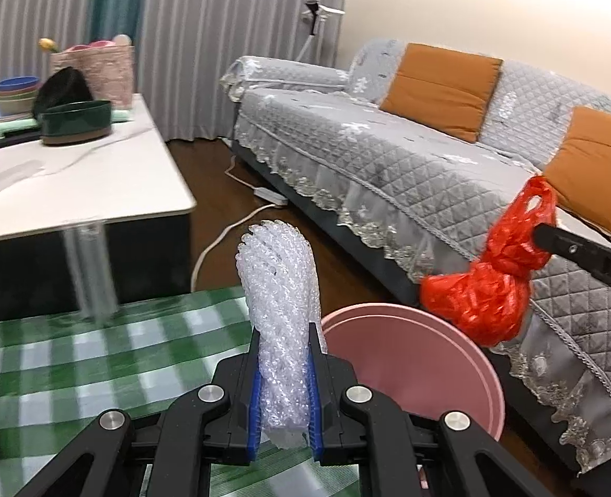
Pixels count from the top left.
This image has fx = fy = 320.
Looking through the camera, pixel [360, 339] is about 41.8 centimetres away.
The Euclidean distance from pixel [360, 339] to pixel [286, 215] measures 84.8 centimetres.
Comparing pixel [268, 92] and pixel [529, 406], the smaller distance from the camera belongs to pixel [529, 406].
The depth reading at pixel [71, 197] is 25.2 centimetres.
